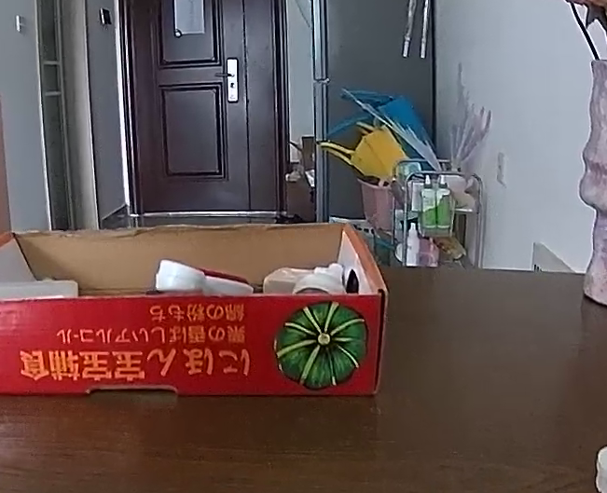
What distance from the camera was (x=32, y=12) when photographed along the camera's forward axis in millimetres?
3331

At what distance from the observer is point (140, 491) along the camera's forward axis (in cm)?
33.3

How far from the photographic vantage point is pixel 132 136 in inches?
194.39

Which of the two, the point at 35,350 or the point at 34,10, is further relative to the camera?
the point at 34,10

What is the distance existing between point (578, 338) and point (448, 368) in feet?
0.49

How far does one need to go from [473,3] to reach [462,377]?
2.11 metres

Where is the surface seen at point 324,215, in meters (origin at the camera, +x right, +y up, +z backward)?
(0.103, 0.148, -3.331)

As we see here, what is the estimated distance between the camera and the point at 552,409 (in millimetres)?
432

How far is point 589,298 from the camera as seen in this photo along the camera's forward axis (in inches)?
26.61

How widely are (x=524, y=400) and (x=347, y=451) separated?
0.14 metres

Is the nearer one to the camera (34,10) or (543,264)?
(543,264)

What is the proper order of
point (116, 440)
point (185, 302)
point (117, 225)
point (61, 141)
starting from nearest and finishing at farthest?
point (116, 440) < point (185, 302) < point (61, 141) < point (117, 225)

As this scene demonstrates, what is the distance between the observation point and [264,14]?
4735 mm

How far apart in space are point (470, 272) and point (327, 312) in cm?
36.4

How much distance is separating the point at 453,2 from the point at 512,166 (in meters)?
1.08

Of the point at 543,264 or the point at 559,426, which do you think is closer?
the point at 559,426

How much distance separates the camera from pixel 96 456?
0.37m

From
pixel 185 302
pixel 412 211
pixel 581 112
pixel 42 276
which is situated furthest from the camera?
pixel 412 211

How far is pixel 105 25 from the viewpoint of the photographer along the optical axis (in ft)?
14.78

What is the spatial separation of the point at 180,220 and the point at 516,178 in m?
3.40

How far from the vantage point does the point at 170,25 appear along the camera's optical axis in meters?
4.76

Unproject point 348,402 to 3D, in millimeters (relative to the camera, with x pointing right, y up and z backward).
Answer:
(29, -99, -437)

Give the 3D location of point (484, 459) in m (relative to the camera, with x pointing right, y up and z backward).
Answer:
(0.104, -0.116, -0.369)
